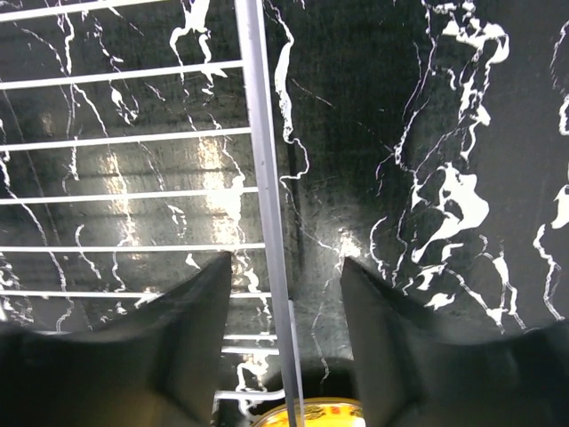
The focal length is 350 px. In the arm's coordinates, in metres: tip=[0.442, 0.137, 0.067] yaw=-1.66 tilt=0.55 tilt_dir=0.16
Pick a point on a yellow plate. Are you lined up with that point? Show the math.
Yellow plate: pixel (323, 411)
Spot straight below the gripper: (299, 218)
Error right in the image: about 0.017 m
Error up in the image: about -0.148 m
Image right, in the arm's axes = (cos(yaw), sin(yaw)) = (cos(-1.66), sin(-1.66)) = (-0.089, -0.996)
Image up, in the arm's axes = (-sin(yaw), cos(yaw)) = (0.996, -0.089)
Move = error right * image right + error up * image up = 0.017 * (-0.089, -0.996) + (-0.148) * (0.996, -0.089) = (-0.149, -0.004) m
Goal = tip + move = (0.442, 0.137) + (-0.149, -0.004) = (0.293, 0.133) m
Length of the move = sqrt((-0.149)^2 + (-0.004)^2) = 0.149 m
Lined up (within 0.02 m)? 0.149 >= 0.02, so no
